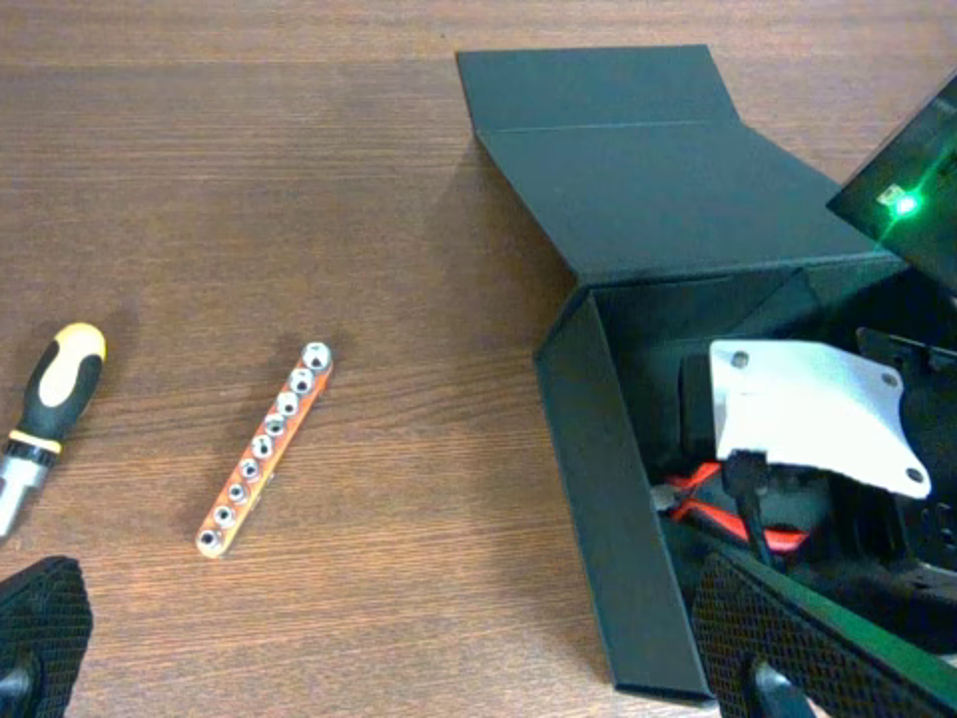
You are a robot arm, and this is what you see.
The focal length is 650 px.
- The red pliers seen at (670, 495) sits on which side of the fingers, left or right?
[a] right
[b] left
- [a]
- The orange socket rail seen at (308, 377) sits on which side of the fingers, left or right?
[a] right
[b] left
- [b]
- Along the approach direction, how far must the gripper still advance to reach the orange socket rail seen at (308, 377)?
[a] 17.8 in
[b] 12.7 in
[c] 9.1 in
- [c]
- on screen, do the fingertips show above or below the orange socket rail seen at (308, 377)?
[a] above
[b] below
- [b]
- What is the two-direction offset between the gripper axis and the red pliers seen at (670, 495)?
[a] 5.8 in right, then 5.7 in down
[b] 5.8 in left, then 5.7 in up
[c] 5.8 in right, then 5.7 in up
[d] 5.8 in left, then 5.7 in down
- [a]
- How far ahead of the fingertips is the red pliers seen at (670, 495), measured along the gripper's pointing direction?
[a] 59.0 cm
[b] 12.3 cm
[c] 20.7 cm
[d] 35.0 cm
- [c]
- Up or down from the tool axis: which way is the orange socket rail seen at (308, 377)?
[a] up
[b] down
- [b]
